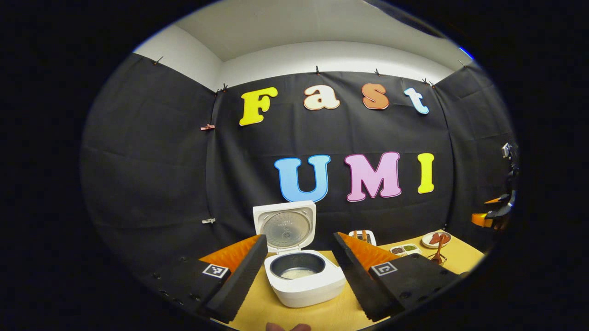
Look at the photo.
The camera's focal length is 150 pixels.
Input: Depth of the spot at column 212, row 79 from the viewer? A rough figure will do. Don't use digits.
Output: one hundred five centimetres
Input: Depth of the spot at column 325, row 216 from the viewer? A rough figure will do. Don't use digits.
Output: eighty-two centimetres
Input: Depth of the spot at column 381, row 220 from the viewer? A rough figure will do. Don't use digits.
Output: seventy-five centimetres
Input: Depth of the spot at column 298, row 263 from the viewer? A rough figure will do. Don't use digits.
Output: fifty centimetres
